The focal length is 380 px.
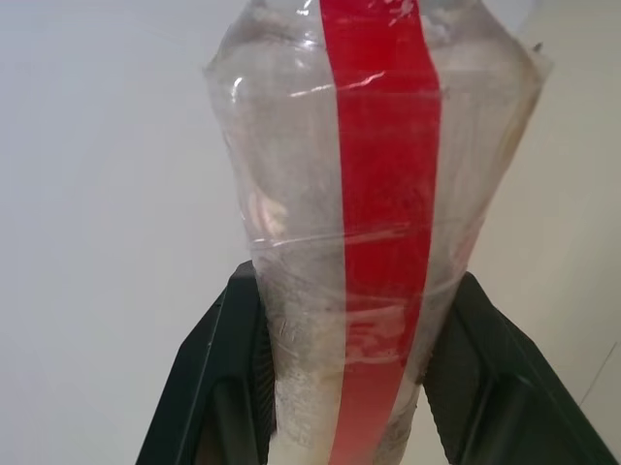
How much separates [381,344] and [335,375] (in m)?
0.012

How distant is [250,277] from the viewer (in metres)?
0.074

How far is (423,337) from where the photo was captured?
66 millimetres

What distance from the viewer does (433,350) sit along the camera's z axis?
7.2cm

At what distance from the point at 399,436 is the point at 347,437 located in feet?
0.042

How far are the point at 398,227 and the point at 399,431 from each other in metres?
0.052

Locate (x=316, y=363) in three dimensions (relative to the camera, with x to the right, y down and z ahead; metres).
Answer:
(0.001, 0.024, 0.071)

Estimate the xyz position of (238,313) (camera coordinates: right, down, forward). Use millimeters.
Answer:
(-12, 14, 66)

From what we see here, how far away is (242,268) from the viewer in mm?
77

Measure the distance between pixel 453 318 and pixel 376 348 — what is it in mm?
14

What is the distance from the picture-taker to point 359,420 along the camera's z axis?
79 mm

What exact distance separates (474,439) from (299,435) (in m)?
0.037

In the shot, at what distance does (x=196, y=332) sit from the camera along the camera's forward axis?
64mm

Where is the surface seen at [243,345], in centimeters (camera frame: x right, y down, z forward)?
(-1.1, 1.8, 6.2)

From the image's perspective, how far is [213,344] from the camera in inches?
2.46

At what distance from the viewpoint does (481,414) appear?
6.4cm

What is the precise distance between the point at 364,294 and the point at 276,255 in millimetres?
16

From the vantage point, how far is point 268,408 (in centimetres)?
7.3
